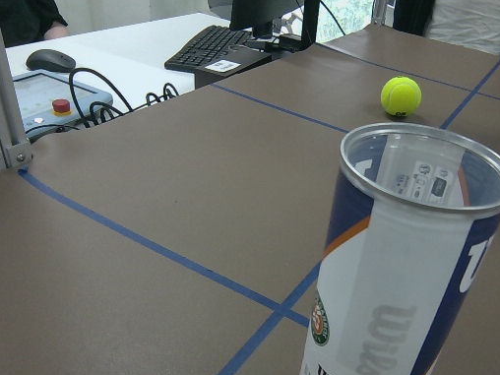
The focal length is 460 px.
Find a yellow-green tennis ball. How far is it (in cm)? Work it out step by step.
Position in the image: (400, 92)
Edge pixels: (401, 76), (401, 116)
Size in pixels = 116 − 76 = 40 px
Physical size ≈ 6.9 cm
Distance from the camera = focal length × physical size / size in pixels = 460 × 6.9 / 40 = 79.3 cm
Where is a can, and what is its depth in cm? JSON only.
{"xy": [414, 202], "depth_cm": 17.3}
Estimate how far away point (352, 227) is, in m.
0.195
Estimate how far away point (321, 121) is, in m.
0.754
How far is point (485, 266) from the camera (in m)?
0.493
